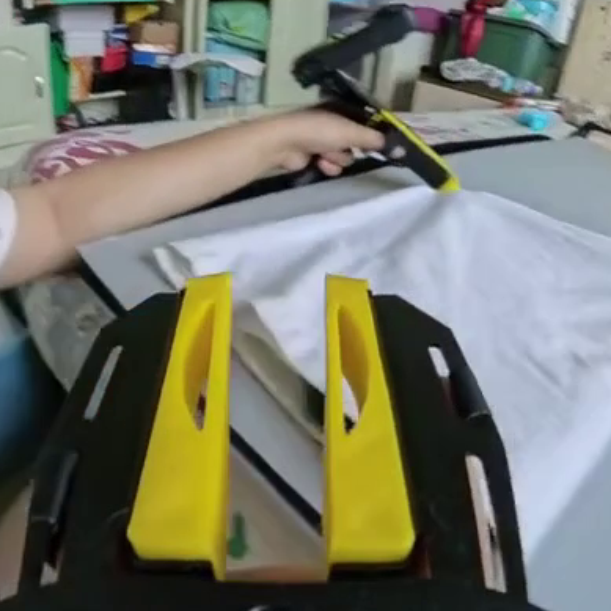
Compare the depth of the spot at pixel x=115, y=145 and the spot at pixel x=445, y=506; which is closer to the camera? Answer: The spot at pixel x=445, y=506.
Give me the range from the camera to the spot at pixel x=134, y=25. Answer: 233.0 cm.
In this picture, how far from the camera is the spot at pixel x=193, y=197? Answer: 39.4 cm.
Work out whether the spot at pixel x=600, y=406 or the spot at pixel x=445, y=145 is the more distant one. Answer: The spot at pixel x=445, y=145.
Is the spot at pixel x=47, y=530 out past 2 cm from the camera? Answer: Yes.
